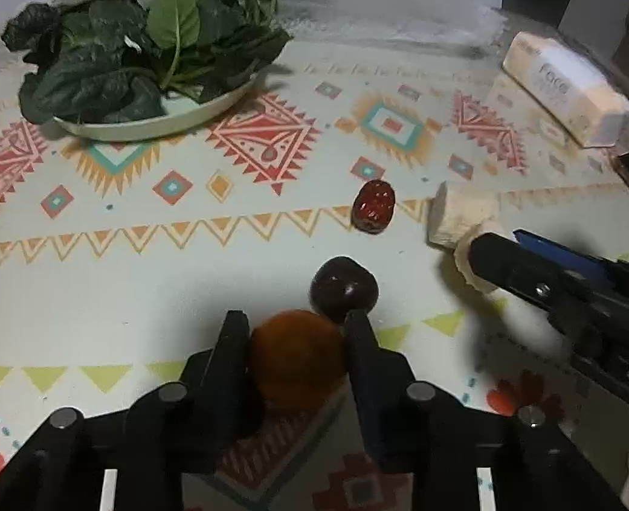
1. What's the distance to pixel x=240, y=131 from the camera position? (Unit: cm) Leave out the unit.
22.0
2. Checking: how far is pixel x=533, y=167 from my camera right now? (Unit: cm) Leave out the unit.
25.1
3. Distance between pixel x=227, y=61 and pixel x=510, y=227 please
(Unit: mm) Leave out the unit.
201
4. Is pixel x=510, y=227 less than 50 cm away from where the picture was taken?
Yes
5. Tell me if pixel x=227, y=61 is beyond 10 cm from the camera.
Yes
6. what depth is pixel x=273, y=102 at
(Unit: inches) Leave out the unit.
9.5
